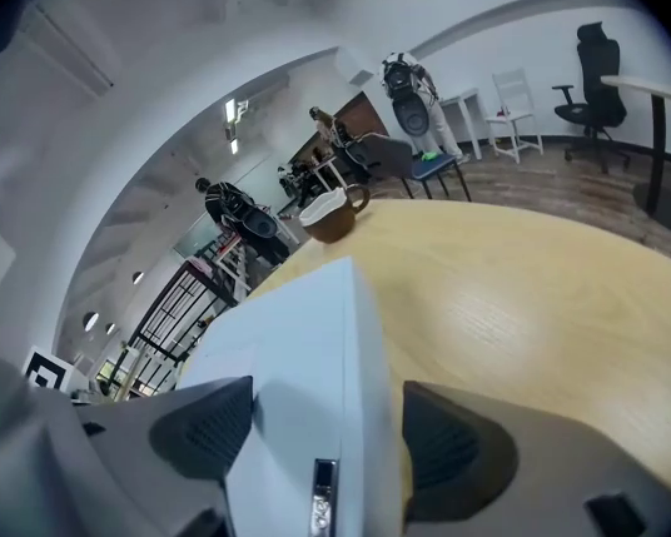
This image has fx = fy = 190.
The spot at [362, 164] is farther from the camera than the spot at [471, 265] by 119.2 in.
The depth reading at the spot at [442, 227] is 8.5 in.
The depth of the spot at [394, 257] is 8.9 in.
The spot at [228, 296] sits 96.3 in from the camera.
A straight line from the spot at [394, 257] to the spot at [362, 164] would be 138.2 in long.
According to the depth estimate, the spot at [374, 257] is 9.9 in from the camera.
